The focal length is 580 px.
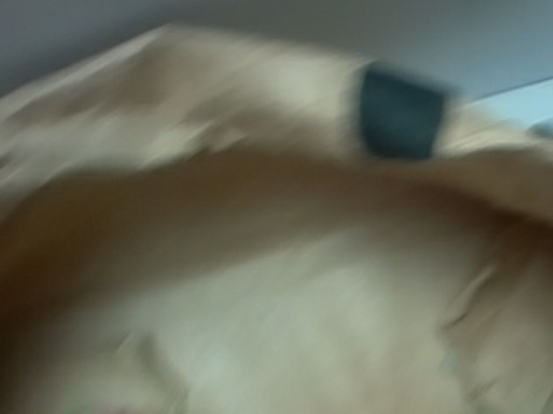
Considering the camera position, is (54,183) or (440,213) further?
(440,213)

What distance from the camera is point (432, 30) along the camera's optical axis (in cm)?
17.6

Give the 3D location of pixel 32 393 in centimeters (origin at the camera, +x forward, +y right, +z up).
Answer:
(21.3, -9.0, -6.8)

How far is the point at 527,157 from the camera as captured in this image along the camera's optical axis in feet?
0.320

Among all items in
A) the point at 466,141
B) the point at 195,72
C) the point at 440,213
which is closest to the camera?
the point at 466,141

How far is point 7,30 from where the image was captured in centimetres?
14.3

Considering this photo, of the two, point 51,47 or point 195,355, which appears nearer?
point 51,47

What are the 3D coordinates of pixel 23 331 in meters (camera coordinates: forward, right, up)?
(0.219, -0.094, -0.046)

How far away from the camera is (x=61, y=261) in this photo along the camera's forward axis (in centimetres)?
20.8

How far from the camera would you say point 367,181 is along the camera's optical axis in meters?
0.210

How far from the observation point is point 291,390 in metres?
0.200

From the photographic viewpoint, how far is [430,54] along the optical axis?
187 mm

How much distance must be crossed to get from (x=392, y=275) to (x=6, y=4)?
14.1 centimetres

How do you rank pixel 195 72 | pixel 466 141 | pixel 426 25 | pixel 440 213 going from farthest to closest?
pixel 440 213 > pixel 426 25 > pixel 195 72 > pixel 466 141

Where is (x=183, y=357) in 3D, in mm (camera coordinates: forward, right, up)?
(210, -35, -54)

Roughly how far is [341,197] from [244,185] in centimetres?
3.5

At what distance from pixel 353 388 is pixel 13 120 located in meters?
0.133

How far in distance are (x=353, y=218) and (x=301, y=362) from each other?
0.184 feet

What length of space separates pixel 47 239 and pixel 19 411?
0.070m

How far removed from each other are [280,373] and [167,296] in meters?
0.051

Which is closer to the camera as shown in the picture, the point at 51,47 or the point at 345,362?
the point at 51,47

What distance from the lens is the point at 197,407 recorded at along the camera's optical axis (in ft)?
0.668

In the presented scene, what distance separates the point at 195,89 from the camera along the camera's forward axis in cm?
13.4
